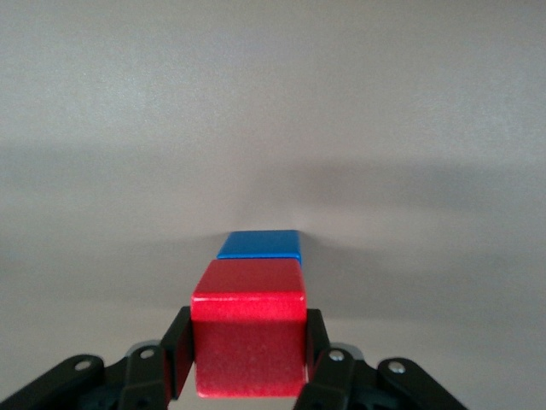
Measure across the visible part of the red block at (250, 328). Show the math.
Actual size ≈ 4.8 cm
Endpoints: (193, 328), (304, 328)
Size in the image = 304 - 193 = 111 px
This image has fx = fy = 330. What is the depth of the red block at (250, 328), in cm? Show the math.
Depth = focal length * actual size / size in the image = 330 * 4.8 / 111 = 14.3 cm
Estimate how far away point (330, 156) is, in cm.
22.1
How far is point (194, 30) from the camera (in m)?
0.209
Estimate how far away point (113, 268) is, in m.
0.243
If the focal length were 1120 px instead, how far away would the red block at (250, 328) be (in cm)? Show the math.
Depth = focal length * actual size / size in the image = 1120 * 4.8 / 111 = 48.4 cm
